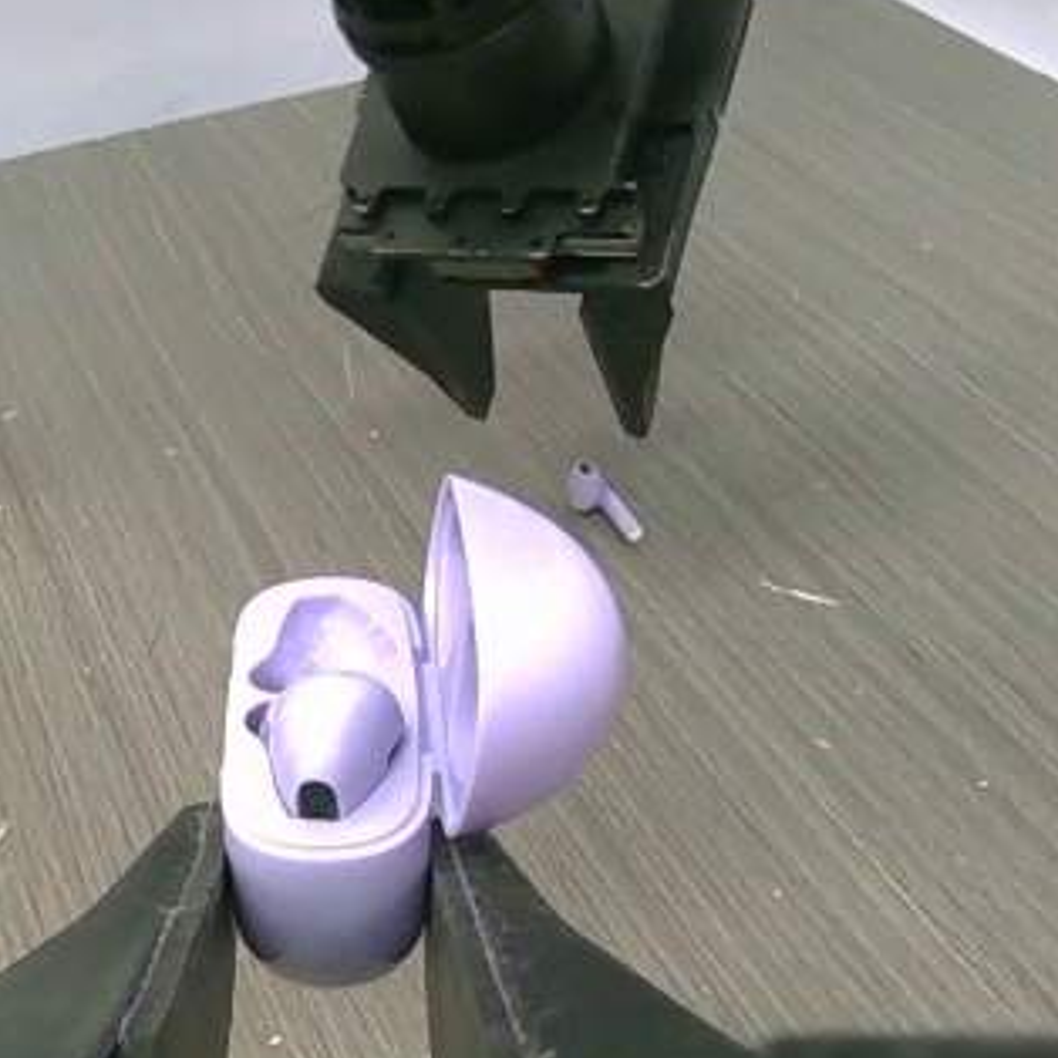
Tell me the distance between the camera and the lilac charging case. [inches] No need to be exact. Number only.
5
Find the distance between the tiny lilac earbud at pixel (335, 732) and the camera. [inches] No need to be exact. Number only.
5
